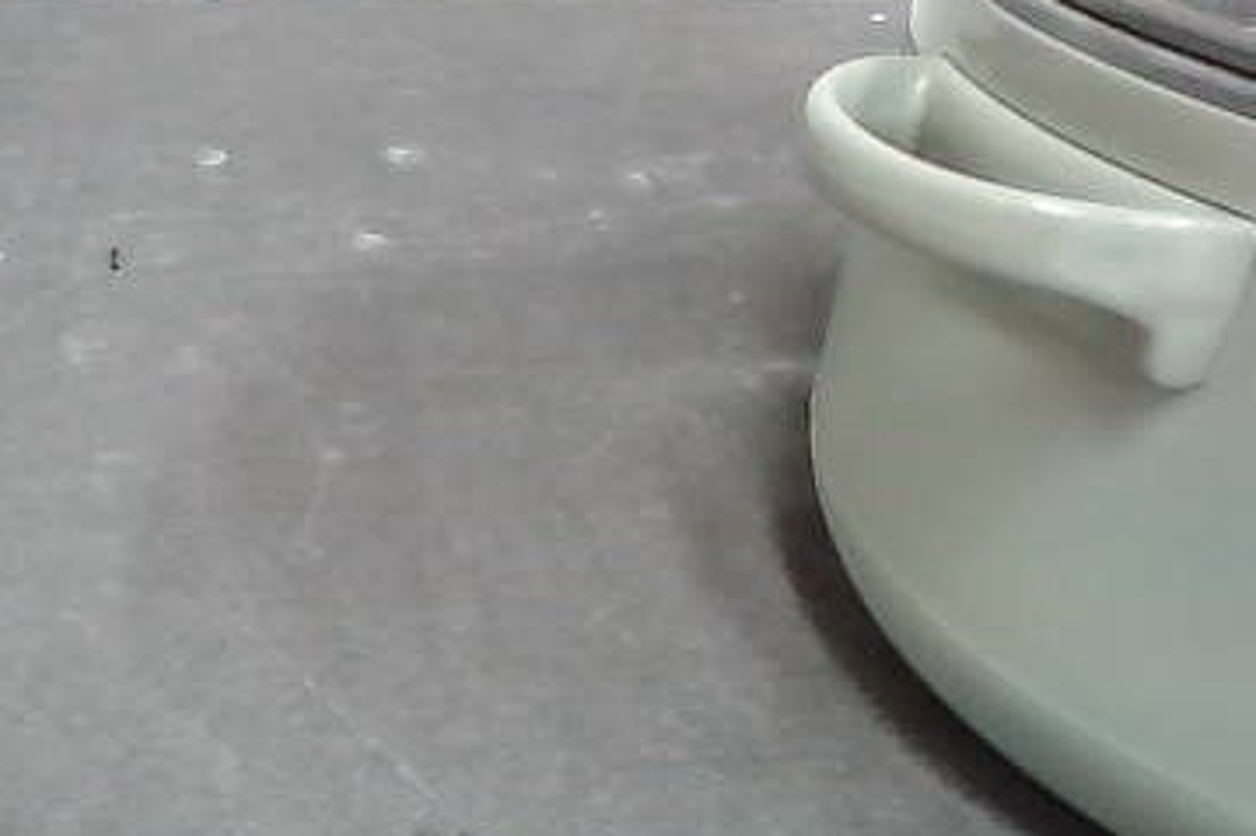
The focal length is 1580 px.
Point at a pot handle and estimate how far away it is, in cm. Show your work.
Location: (1065, 222)
Opposite edges: (810, 92), (1229, 316)
Apparent span = √((1229 − 810)² + (316 − 92)²) = 475 px
Physical span ≈ 6.7 cm
Distance from the camera = focal length × physical span / apparent span = 1580 × 6.7 / 475 = 22.3 cm
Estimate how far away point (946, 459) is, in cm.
26.2
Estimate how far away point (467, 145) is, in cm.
54.6
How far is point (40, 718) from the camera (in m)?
0.300
